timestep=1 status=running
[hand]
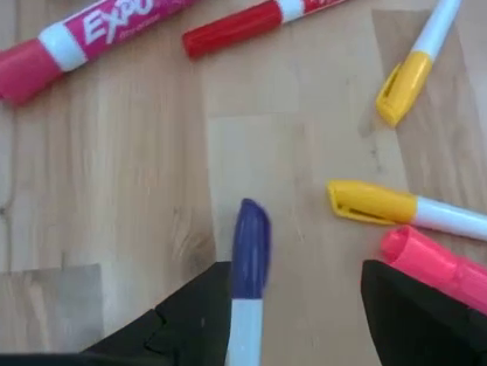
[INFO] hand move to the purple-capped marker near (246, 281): 18 mm left, then 15 mm down, then 25 mm forward
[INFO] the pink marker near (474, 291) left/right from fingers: 71 mm right
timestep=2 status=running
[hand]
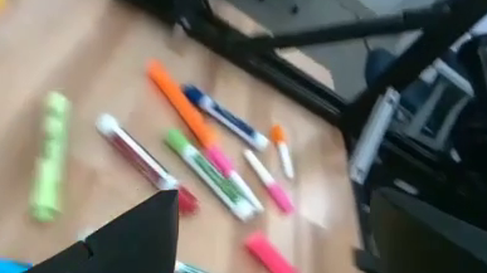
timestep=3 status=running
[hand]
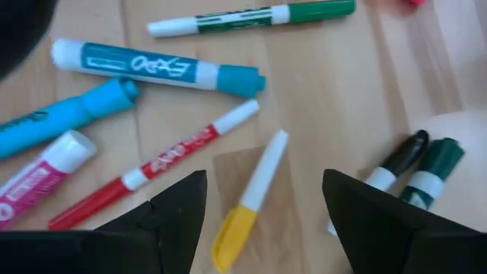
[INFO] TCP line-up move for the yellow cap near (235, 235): 16 mm left, then 42 mm down
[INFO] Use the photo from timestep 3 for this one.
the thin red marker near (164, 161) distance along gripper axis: 32 mm
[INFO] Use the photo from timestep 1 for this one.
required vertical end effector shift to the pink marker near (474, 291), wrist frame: 23 mm down
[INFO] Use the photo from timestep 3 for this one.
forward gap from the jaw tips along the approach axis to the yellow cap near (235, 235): 15 mm
